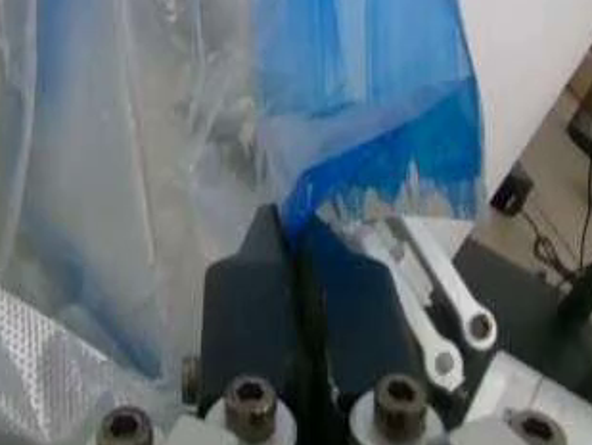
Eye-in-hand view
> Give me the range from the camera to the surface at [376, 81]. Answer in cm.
13.1 centimeters
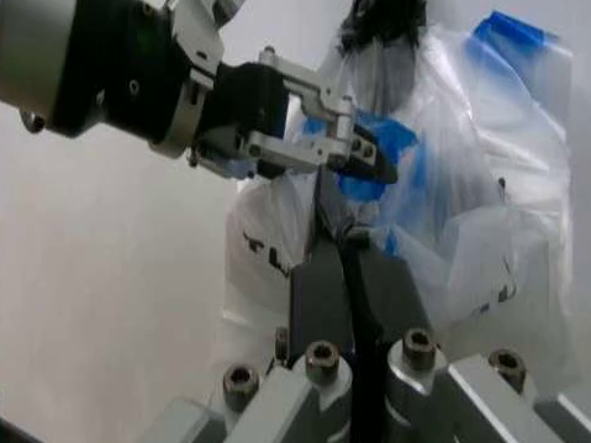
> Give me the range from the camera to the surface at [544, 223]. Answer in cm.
30.8 centimeters
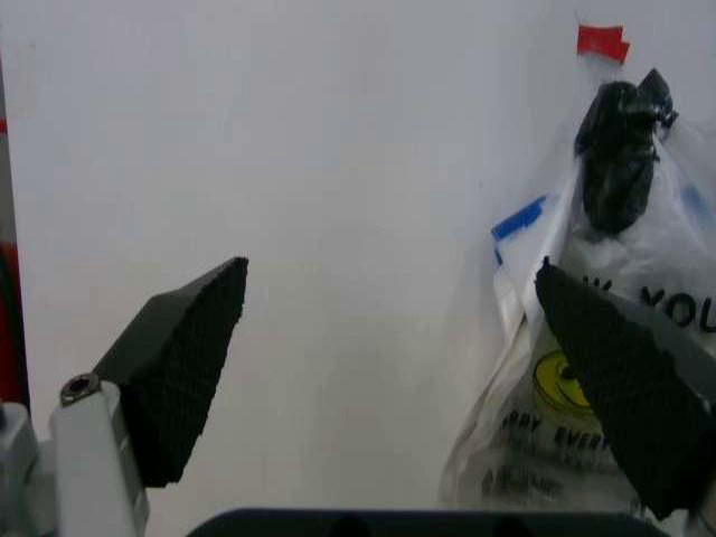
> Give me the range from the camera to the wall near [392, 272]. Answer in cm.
48.5 centimeters
